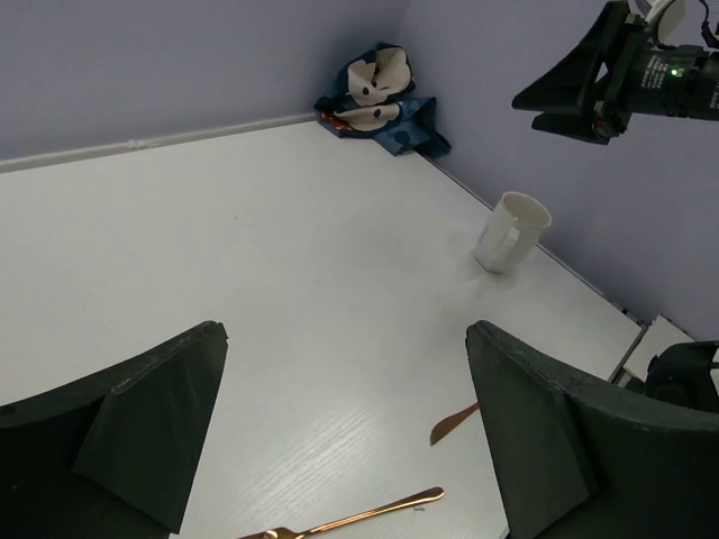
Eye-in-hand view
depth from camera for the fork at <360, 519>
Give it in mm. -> 395 millimeters, roughly.
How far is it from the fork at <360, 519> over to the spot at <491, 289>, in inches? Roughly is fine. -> Best guess: 16 inches.
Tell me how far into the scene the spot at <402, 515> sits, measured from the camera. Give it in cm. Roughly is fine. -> Around 41 centimeters.
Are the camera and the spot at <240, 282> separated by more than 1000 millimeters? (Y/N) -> N
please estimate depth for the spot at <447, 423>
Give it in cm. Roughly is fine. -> I'd estimate 49 centimeters.
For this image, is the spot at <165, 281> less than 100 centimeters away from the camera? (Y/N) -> Y
